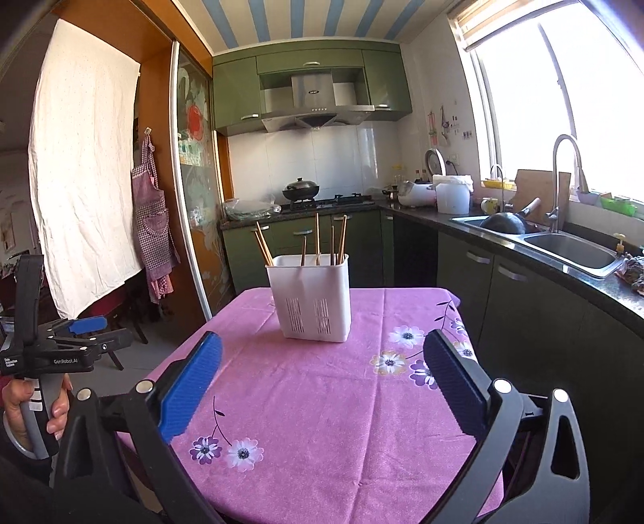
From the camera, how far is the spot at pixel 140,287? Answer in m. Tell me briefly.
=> Approximately 1.95 m.
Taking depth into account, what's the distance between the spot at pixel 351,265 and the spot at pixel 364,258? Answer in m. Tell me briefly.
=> Approximately 0.12 m.
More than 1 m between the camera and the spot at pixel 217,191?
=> Yes
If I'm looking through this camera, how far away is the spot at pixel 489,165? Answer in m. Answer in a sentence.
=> The camera is 1.28 m from the spot at pixel 489,165.
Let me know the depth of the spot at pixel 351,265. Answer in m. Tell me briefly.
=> Around 2.05 m.
